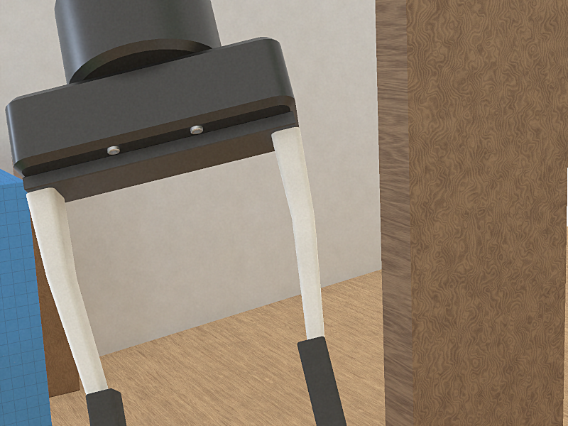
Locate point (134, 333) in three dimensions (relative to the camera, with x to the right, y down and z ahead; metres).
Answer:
(-0.620, 0.499, 3.681)

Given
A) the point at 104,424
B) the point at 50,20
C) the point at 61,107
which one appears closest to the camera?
the point at 104,424

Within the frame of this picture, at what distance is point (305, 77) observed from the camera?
163.59 inches

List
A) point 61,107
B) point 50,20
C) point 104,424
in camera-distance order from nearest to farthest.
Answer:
point 104,424, point 61,107, point 50,20

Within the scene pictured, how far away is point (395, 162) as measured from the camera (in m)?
2.089

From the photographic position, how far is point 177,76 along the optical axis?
0.354 meters

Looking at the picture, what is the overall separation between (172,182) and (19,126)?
3385 millimetres

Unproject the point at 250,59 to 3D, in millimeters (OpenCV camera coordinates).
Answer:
(-13, -61, 354)

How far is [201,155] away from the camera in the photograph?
36.4 cm

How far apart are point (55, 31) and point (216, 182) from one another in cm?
97.1

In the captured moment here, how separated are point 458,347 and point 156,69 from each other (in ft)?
6.413

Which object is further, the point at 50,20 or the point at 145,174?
the point at 50,20

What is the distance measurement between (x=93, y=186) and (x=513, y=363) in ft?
6.888

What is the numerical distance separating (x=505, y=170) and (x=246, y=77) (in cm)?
192.9

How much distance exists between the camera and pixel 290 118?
14.05 inches

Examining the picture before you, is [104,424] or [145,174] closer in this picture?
[104,424]

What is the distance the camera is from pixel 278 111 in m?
0.356

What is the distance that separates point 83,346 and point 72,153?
75mm

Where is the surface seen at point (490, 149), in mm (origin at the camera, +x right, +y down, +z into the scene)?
(502, -155, 2162)

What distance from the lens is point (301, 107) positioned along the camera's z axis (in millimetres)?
4160

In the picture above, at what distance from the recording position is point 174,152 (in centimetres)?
35.6

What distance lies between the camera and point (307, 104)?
164.63 inches

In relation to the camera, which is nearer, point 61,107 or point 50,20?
point 61,107
